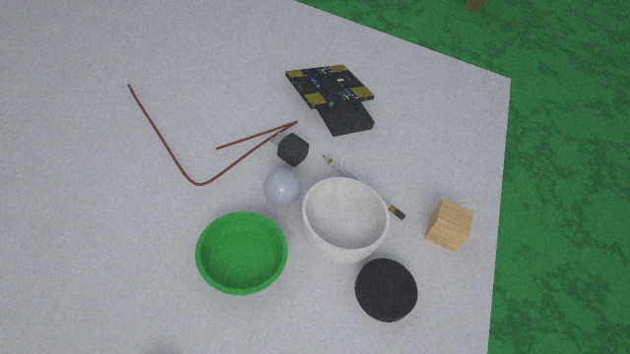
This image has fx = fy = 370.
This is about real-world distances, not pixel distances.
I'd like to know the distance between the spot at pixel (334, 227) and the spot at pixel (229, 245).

4 in

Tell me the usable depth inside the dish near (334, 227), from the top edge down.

1 in

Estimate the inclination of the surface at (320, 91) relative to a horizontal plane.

10°

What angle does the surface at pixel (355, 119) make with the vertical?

89°

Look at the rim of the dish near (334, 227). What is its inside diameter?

3 in

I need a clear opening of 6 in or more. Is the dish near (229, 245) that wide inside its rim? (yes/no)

no

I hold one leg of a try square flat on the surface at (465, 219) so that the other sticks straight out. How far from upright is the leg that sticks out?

0°

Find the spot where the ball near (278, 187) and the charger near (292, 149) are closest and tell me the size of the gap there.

1 in

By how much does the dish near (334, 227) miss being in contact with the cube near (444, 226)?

2 in

